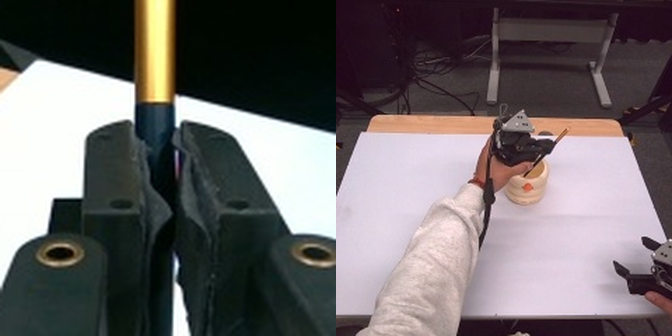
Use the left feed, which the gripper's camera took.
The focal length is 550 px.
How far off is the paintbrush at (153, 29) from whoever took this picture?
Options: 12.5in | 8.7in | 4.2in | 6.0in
4.2in

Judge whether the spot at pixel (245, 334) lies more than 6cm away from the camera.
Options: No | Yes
Yes

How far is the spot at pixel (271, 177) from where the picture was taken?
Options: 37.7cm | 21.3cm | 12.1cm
37.7cm

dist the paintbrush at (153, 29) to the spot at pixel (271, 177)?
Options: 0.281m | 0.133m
0.281m

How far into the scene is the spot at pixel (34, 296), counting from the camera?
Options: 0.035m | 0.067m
0.067m

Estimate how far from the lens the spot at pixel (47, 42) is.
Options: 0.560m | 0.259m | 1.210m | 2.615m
1.210m

